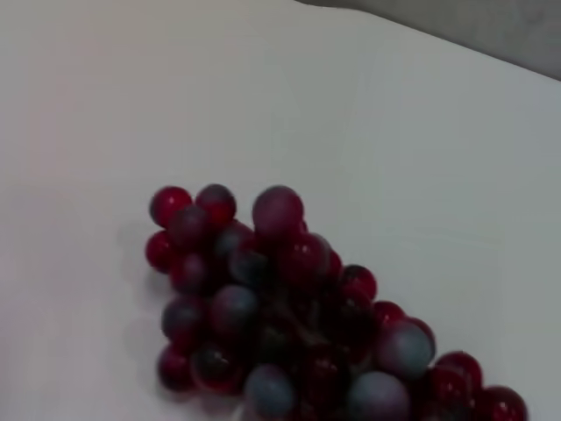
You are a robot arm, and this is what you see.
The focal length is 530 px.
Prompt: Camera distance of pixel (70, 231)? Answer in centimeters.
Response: ~24.9 cm

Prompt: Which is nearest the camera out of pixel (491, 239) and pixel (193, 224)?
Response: pixel (193, 224)

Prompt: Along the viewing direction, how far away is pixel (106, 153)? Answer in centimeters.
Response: ~27.6 cm

